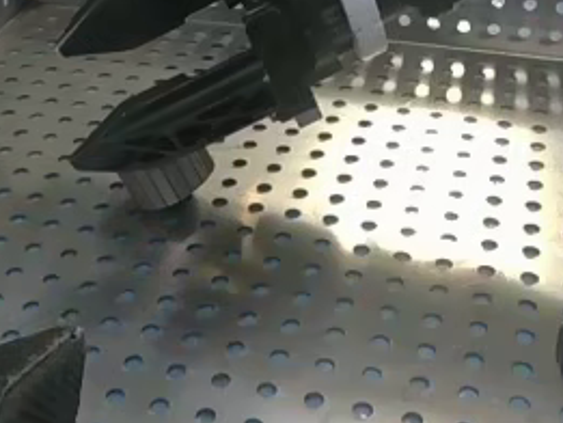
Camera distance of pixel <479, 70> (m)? Estimated at 0.424 m.
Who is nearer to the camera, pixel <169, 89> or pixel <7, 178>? Pixel <169, 89> is closest.
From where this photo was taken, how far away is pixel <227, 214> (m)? It's about 0.334 m away.
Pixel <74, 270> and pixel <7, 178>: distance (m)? Roughly 0.072 m.
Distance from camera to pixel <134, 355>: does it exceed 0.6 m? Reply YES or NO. NO.
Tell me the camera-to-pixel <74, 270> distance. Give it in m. 0.305 m, roughly.
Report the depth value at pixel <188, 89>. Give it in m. Maybe 0.304 m.
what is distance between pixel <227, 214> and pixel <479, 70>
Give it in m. I get 0.163 m.
